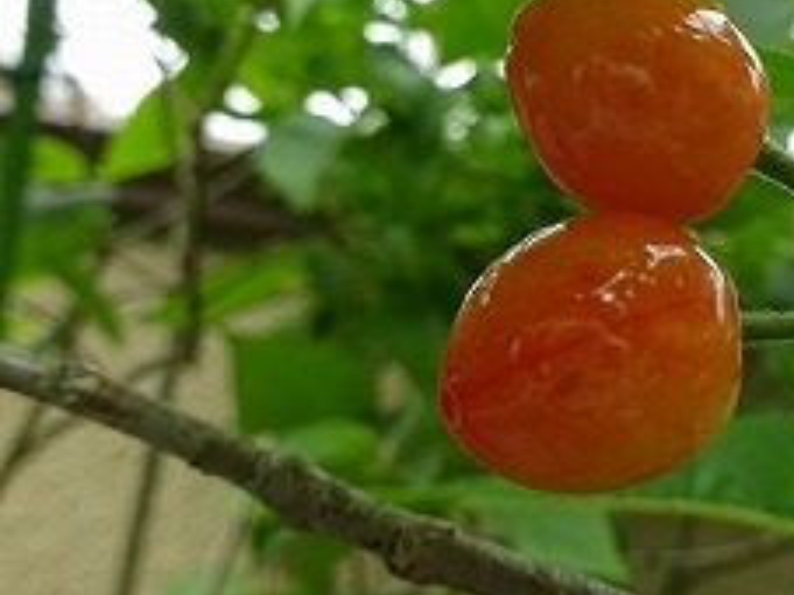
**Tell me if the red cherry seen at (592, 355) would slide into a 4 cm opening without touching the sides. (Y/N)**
Y

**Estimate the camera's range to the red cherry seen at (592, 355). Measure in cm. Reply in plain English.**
The red cherry seen at (592, 355) sits 18.5 cm from the camera.

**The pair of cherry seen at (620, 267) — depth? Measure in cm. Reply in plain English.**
The pair of cherry seen at (620, 267) appears at a camera distance of 18.8 cm.

